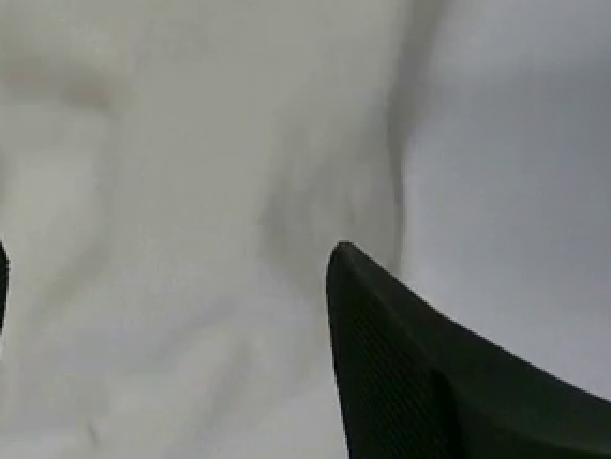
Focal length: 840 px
> The spot at pixel (232, 245) from the cloth at pixel (136, 71), distance?
A. 7.9 cm
B. 14.7 cm
A. 7.9 cm
> Looking at this photo, what's the depth of the cloth at pixel (136, 71)?
A. 32.9 cm
B. 67.5 cm
A. 32.9 cm
> 22 cm: is the spot at pixel (82, 447) farther than that from the camera?
A. Yes
B. No
A. Yes
> What distance is the spot at pixel (423, 365) from the camera at?
A. 1.4 cm
B. 9.4 cm
C. 4.9 cm
D. 2.6 cm
B. 9.4 cm
> Give the depth of the spot at pixel (78, 269) relative to the camera.
A. 52.2 cm
B. 35.1 cm
C. 77.6 cm
B. 35.1 cm
